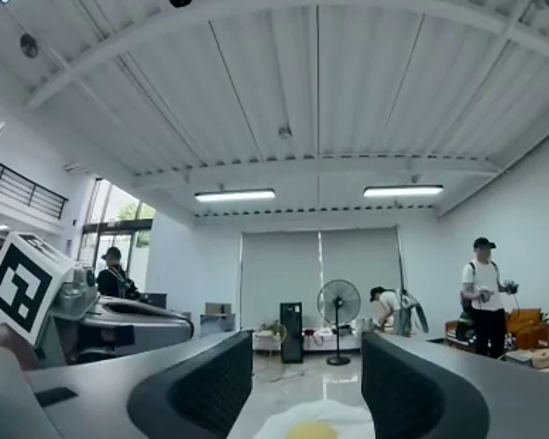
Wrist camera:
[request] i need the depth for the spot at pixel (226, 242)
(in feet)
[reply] I'd estimate 14.8 feet.
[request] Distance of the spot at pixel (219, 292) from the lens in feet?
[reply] About 13.8 feet from the camera.
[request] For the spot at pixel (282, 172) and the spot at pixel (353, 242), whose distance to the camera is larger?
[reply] The farther one is the spot at pixel (353, 242).
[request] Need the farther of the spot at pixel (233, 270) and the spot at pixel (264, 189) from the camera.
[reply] Farther: the spot at pixel (233, 270)
